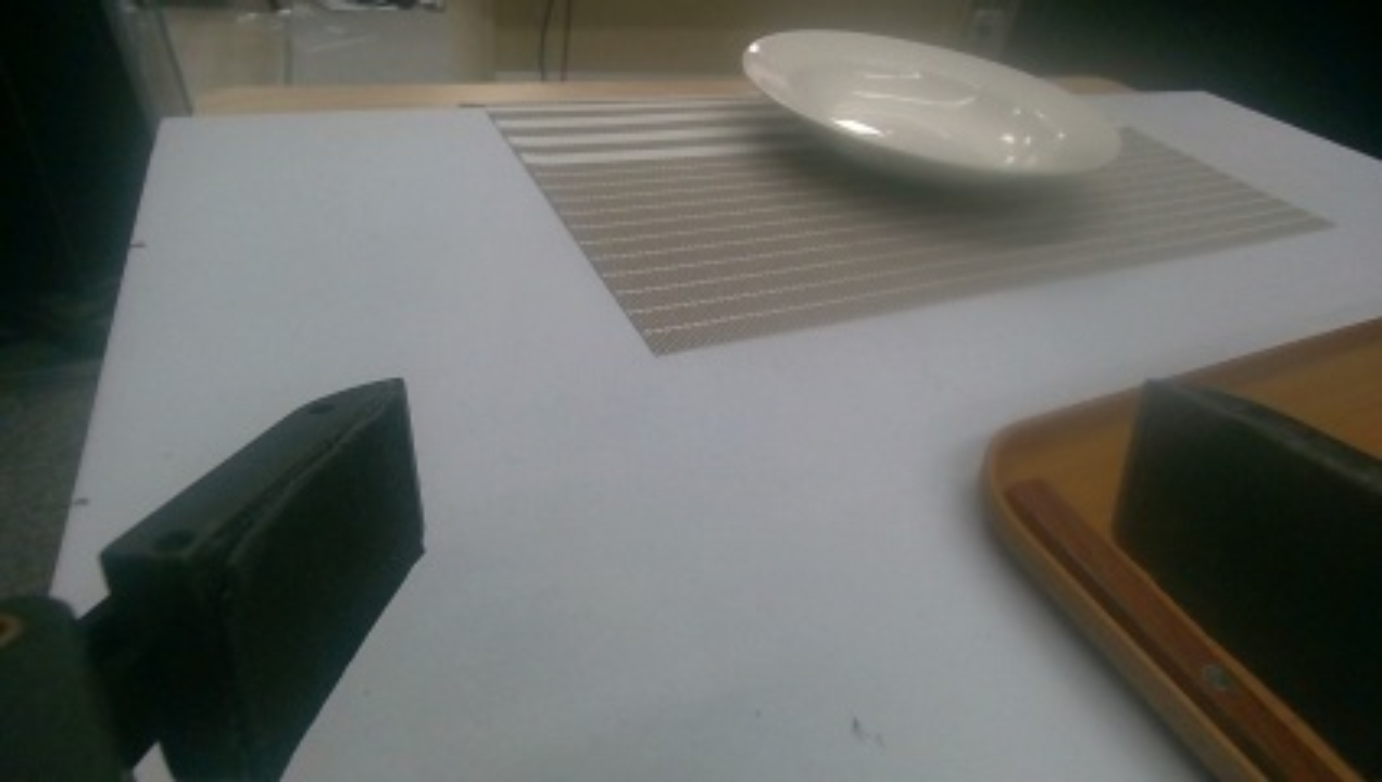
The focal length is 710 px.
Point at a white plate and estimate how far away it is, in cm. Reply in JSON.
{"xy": [917, 105], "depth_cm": 45.7}
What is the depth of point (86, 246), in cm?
108.2
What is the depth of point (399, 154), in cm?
32.9
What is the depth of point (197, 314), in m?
0.225
